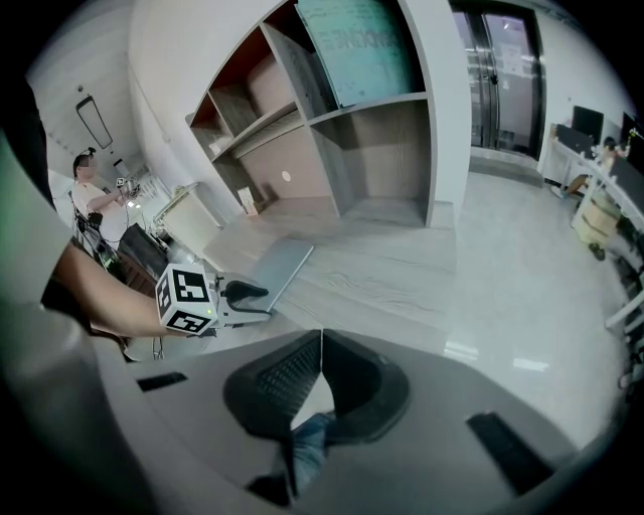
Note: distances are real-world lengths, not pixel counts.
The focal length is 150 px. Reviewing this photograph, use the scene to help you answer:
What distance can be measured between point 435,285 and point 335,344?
0.801 feet

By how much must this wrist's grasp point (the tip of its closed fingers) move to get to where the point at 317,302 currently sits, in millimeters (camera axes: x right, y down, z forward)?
(-3, 43, 190)

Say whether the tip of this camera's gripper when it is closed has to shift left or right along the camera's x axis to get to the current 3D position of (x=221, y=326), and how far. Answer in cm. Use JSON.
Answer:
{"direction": "left", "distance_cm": 15.1}

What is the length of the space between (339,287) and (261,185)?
0.746 meters

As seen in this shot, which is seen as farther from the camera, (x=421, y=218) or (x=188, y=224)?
(x=188, y=224)

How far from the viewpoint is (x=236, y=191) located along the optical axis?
0.735m

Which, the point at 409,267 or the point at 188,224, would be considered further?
the point at 188,224

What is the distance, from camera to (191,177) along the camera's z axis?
3.914 ft

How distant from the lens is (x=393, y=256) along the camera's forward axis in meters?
0.306

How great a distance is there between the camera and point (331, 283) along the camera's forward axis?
1.037 feet

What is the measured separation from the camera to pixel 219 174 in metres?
0.639

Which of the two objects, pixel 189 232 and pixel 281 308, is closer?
pixel 281 308

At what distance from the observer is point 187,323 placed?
0.158 m

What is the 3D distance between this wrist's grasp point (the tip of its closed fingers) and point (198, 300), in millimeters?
174

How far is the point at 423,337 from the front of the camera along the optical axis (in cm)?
19.1

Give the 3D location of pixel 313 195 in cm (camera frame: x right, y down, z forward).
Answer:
(-3.9, -25.8, 63.6)

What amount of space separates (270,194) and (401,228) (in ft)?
2.328

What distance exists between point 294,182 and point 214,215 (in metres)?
1.556

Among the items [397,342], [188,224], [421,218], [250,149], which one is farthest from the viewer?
[188,224]

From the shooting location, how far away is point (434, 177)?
23.9 centimetres

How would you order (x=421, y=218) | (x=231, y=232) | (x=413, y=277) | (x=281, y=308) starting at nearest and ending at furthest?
(x=413, y=277) < (x=281, y=308) < (x=421, y=218) < (x=231, y=232)

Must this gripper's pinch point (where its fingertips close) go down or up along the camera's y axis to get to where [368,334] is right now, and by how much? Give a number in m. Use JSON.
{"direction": "down", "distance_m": 0.078}

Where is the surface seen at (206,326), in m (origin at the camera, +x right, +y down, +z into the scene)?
(-0.170, 0.106, 0.179)

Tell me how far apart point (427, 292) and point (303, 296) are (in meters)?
0.242

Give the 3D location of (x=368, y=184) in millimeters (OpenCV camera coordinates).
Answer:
(153, -232, 463)

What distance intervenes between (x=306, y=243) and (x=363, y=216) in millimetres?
186

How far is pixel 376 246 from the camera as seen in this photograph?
0.340 m
